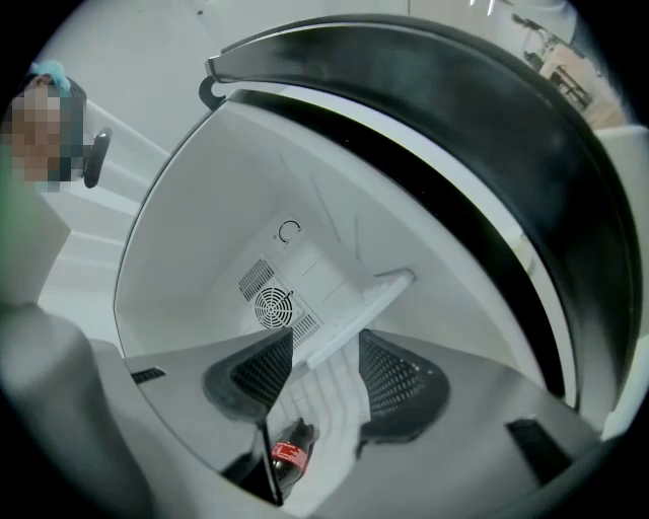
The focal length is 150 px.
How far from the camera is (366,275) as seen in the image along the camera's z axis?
236mm

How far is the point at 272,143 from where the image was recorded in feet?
0.32

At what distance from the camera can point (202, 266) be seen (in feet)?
0.79

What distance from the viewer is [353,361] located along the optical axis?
23.0cm

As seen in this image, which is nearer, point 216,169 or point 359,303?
point 216,169

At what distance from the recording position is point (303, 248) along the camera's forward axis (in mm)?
277

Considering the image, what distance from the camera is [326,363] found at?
0.785ft

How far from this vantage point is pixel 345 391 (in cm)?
22.2

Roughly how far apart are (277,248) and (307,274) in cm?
7.9

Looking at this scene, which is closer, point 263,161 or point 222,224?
point 263,161

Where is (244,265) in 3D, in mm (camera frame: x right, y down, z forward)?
(-170, 18, 298)

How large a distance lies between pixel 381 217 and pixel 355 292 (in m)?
0.20

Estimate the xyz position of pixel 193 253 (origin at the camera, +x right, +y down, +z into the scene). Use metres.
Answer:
(-0.222, -0.004, 0.209)

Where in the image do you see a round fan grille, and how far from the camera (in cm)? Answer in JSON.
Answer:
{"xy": [273, 304], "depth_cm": 27.0}

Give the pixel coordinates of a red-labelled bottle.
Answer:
[288,456]

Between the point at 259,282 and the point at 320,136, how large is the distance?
0.28 meters

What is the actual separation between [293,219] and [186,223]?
18.2 centimetres

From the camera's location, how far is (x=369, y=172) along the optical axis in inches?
2.27

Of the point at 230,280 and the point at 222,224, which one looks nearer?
the point at 222,224
